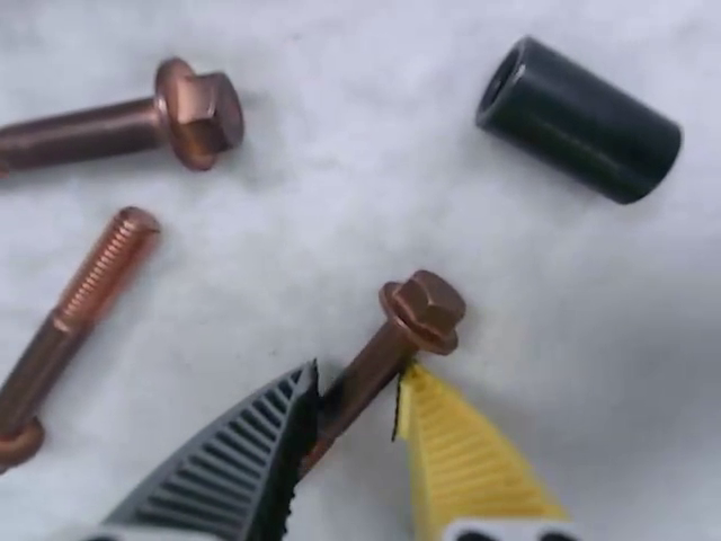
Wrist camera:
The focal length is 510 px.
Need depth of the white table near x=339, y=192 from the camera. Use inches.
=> 4.2 inches.
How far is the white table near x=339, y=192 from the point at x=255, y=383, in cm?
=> 5.3 centimetres.
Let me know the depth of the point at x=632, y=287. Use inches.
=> 4.5 inches.
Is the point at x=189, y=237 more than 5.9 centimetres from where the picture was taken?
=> Yes.
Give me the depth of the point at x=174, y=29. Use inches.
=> 3.8 inches.
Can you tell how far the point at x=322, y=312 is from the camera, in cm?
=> 11.7 centimetres.
